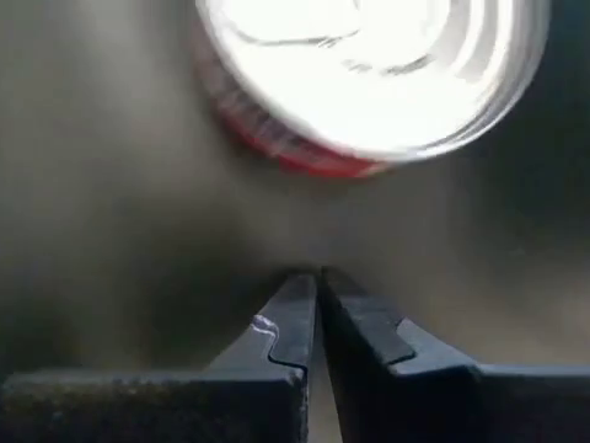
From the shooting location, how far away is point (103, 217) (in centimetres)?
10.2

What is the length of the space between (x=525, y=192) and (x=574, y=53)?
0.056 metres

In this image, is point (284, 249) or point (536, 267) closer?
point (284, 249)

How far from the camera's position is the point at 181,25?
11.1 centimetres

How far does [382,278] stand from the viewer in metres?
0.124

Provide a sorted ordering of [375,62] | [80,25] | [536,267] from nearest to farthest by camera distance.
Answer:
[375,62] < [80,25] < [536,267]

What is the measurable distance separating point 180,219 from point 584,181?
138 millimetres

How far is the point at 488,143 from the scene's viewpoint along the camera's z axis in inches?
5.20

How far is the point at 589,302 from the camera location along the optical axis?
0.145 m

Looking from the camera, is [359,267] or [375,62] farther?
[359,267]

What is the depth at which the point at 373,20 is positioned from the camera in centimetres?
8.4

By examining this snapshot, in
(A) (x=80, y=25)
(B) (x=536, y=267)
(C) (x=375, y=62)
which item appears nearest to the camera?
(C) (x=375, y=62)

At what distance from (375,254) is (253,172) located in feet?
0.147

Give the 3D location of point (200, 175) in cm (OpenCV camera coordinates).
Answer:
(-2.4, -1.2, 10.2)

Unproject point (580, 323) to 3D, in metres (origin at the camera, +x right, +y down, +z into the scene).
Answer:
(0.102, 0.036, 0.143)

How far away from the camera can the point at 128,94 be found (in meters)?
0.106

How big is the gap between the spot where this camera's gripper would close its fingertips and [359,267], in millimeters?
15

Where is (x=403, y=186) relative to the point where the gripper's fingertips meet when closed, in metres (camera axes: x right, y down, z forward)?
(0.023, -0.029, 0.010)

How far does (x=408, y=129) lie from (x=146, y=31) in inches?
3.03

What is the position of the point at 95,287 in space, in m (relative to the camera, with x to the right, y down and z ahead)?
(-0.051, 0.017, 0.100)

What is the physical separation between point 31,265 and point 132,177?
0.033 m

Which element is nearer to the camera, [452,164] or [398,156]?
[398,156]

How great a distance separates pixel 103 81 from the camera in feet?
0.344

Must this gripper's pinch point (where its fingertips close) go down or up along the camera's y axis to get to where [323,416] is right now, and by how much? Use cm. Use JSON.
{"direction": "down", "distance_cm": 3.5}

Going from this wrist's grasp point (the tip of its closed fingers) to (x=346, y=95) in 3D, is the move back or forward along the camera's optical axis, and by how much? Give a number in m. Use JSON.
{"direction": "back", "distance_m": 0.027}

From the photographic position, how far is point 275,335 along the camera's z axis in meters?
0.067

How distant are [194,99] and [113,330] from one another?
6.3 centimetres
